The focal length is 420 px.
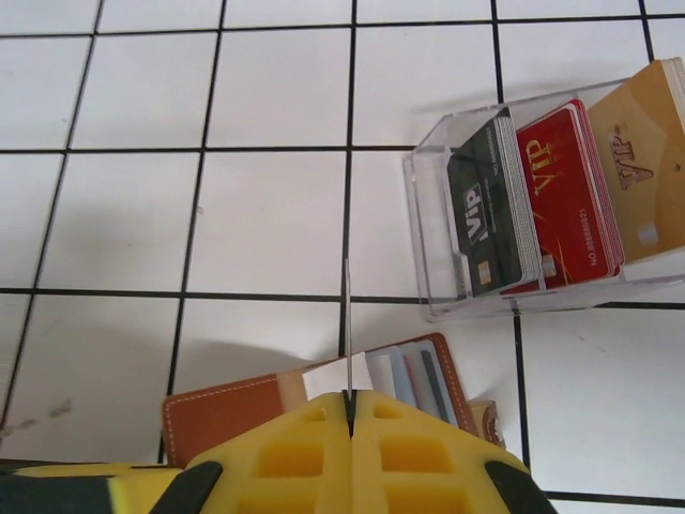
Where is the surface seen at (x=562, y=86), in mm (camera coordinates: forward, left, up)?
(278, -146, 116)

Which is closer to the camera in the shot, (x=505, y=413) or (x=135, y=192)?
(x=505, y=413)

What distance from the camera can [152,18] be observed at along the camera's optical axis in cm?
32.0

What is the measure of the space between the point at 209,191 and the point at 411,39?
0.177m

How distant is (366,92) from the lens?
0.288m

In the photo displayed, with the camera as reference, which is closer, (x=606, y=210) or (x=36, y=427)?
(x=606, y=210)

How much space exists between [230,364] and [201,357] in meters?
0.018

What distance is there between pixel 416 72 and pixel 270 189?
0.129 m

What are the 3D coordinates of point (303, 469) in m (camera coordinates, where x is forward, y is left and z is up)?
(0.072, 0.007, -0.036)

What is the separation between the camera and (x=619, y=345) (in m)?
0.233

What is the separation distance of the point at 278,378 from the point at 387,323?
0.069 m

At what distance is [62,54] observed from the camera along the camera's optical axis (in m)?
0.317

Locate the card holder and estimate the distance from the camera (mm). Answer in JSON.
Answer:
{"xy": [230, 412], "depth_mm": 204}

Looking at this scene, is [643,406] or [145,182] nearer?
[643,406]

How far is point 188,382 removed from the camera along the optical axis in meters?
0.245

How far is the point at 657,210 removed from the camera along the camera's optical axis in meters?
0.186

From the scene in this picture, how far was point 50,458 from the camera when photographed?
9.45 inches

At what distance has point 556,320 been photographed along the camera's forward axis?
0.239 m
